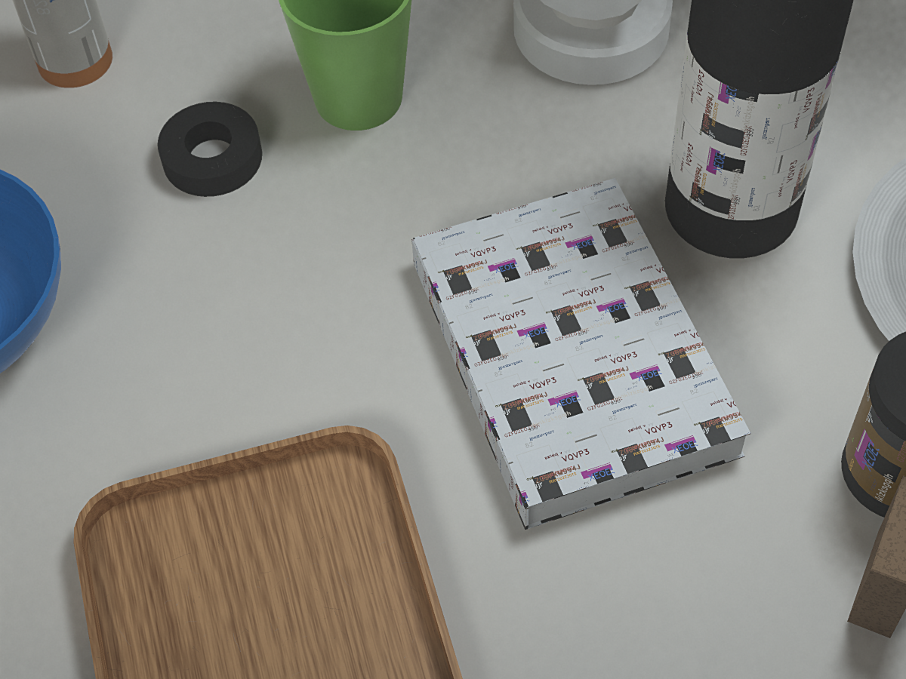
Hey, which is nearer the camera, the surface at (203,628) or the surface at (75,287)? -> the surface at (203,628)
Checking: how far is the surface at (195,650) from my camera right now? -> 85.4 cm
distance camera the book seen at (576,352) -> 92.4 cm
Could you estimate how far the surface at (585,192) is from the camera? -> 99.2 cm
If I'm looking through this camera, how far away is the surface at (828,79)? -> 87.8 cm
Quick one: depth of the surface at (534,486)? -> 87.5 cm
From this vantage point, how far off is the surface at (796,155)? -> 91.8 cm
